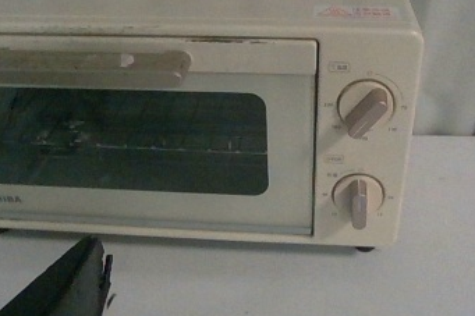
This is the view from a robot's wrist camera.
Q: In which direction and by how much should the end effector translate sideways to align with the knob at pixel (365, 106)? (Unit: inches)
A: 2.3 right
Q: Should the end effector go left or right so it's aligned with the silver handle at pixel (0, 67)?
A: left
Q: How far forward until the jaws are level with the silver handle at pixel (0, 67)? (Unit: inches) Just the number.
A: 9.4
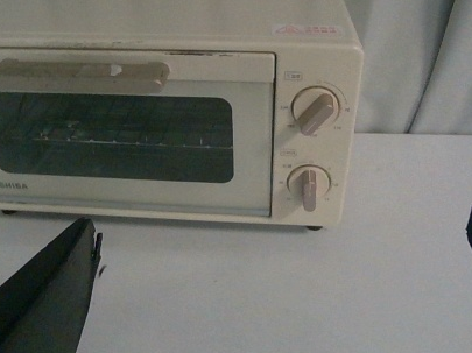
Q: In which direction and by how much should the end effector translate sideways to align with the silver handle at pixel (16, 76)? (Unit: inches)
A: 6.5 left
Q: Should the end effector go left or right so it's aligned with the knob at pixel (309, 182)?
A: right
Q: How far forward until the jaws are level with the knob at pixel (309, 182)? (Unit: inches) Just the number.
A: 9.1
